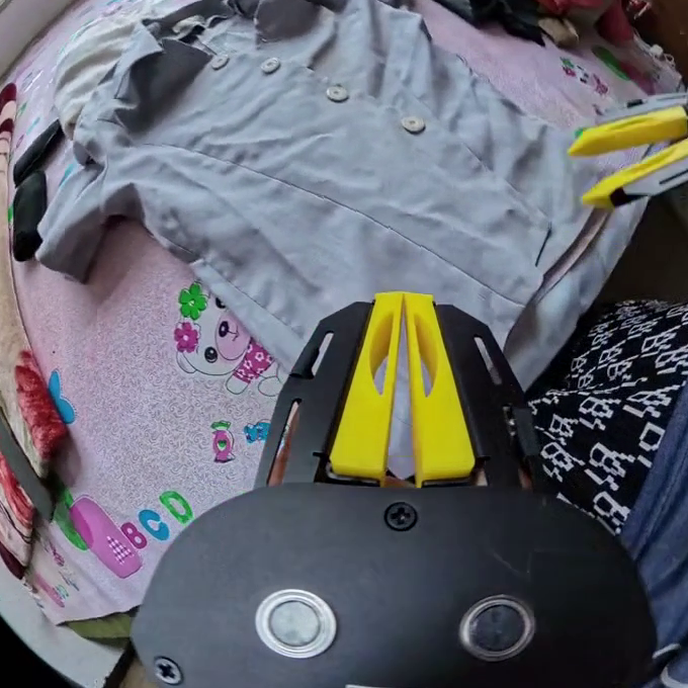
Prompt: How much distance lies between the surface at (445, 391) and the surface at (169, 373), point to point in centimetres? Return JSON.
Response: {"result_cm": 26.2}

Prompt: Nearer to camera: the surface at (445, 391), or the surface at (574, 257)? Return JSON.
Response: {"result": "surface at (445, 391)"}

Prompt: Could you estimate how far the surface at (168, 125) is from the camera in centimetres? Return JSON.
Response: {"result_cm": 23.3}

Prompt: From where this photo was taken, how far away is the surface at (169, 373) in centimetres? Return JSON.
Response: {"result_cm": 25.1}

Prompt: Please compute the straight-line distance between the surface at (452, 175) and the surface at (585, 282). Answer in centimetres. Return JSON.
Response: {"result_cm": 18.5}

